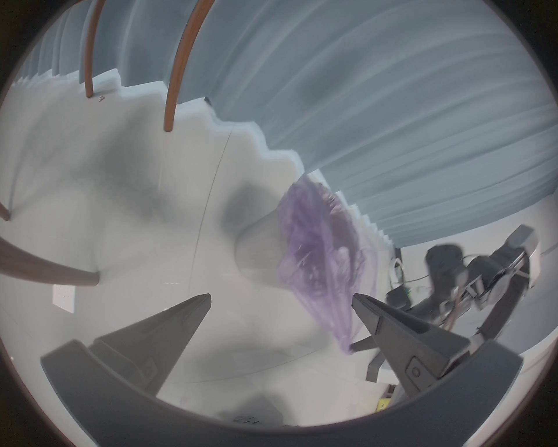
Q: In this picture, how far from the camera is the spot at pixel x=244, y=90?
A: About 31.8 centimetres.
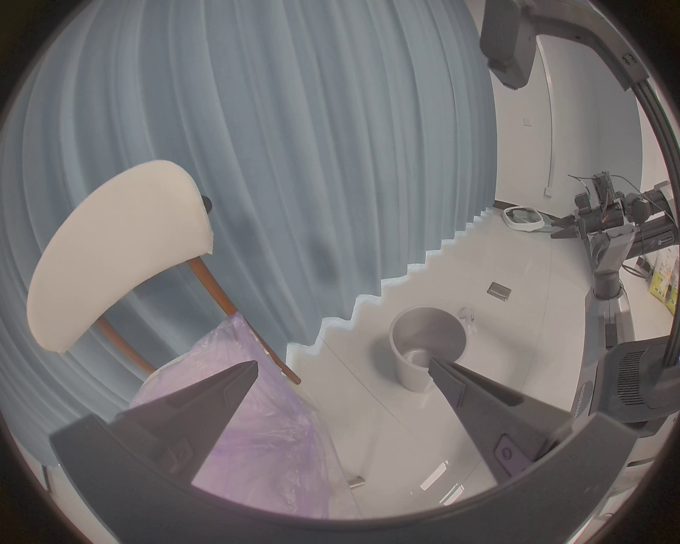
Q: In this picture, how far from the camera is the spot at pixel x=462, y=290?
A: About 87.4 centimetres.
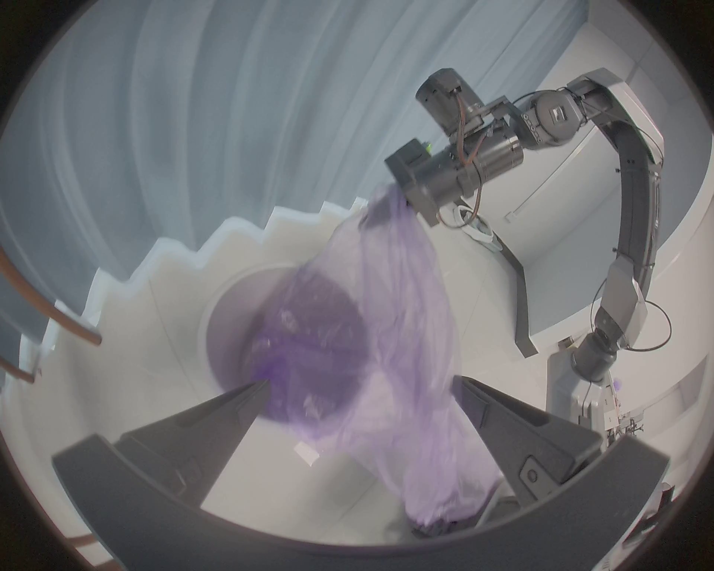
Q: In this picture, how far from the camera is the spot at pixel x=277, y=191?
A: About 53.8 centimetres.
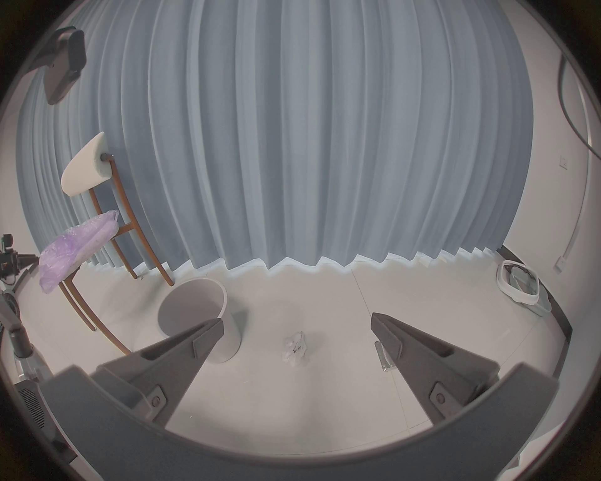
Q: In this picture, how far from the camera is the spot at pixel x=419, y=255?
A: About 86.2 centimetres.
